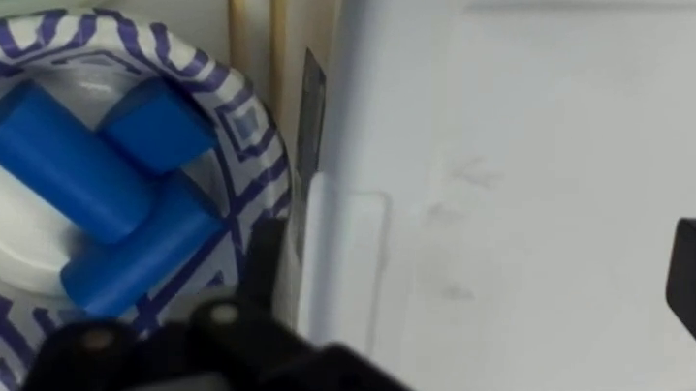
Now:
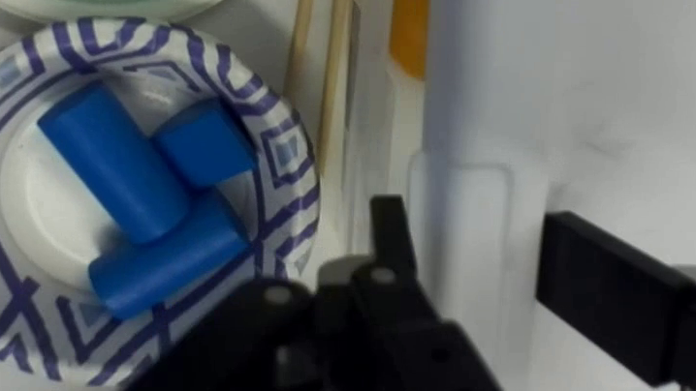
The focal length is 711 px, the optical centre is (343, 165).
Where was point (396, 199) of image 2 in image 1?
moved
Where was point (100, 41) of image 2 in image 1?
[20, 43]
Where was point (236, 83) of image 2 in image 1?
[179, 63]
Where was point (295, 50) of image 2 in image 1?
[234, 7]
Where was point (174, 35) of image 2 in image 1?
[101, 22]
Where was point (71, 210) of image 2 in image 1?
[27, 219]
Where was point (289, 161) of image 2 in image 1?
[250, 133]
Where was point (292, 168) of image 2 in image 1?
[254, 141]
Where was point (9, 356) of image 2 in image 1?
out of view
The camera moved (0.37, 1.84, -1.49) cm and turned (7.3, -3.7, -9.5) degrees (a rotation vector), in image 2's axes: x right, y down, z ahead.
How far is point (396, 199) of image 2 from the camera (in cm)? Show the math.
Same point in image 1: it moved, so can't triangulate
Estimated depth ≈ 16.0 cm
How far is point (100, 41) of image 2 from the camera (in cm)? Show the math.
Same point in image 1: (20, 43)
Lens distortion: small
Corrected for the turn = (20, 43) rotated by (-7.3, 3.7, 9.5) degrees = (95, 91)
Disparity in y = 91 - 41 = 50 px
Pixels from centre = 91 - 165 = -74 px
Depth = (focal length × move down - pixels from centre × move ahead) / disparity = (711 × 1.84 - (-74) × (-1.49)) / 50 = (1308.24 - 110.26) / 50 = 1197.98 / 50 = 24.0 cm
